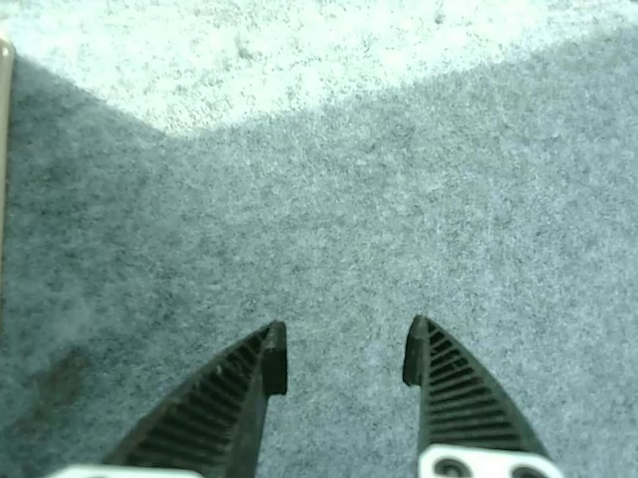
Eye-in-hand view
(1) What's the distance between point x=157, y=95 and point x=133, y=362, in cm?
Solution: About 10.7 cm, straight-line.
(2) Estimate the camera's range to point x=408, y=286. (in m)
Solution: It's about 0.187 m away.
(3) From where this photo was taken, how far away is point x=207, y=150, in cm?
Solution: Looks like 18.4 cm.
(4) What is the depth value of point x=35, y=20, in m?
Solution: It's 0.182 m away.
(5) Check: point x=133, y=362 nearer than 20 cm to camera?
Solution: Yes
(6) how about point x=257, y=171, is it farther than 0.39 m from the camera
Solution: No
